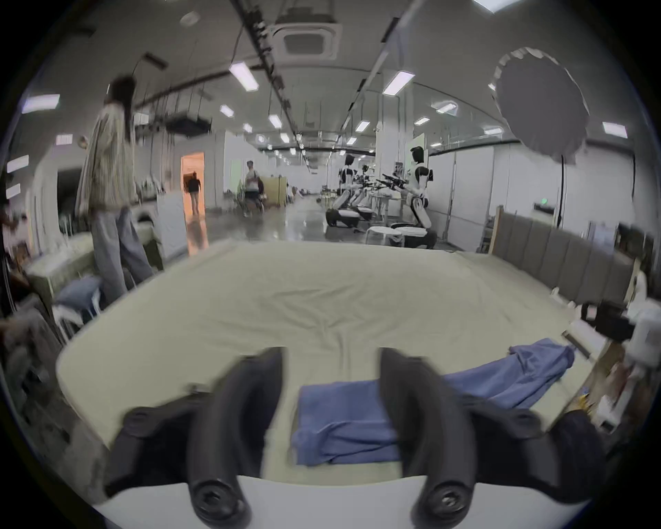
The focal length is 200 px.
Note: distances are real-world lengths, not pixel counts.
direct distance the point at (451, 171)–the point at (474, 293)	3.55 m
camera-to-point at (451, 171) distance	3.02 m
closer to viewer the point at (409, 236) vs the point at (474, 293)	the point at (474, 293)
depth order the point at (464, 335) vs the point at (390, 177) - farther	the point at (390, 177)
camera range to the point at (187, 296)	0.48 m
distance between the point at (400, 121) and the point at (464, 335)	6.90 m
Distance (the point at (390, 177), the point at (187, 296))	2.53 m
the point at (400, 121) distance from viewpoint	4.96 m
